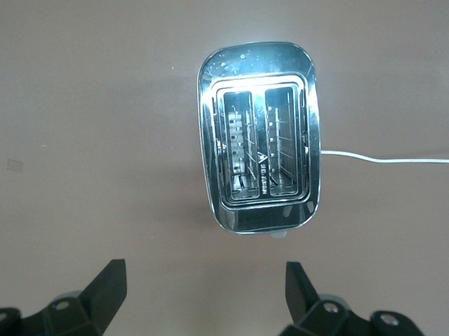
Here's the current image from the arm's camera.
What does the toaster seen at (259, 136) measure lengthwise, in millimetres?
roughly 245 millimetres

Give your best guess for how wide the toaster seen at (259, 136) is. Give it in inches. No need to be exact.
roughly 6 inches

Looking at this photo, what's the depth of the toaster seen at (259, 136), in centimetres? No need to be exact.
roughly 35 centimetres

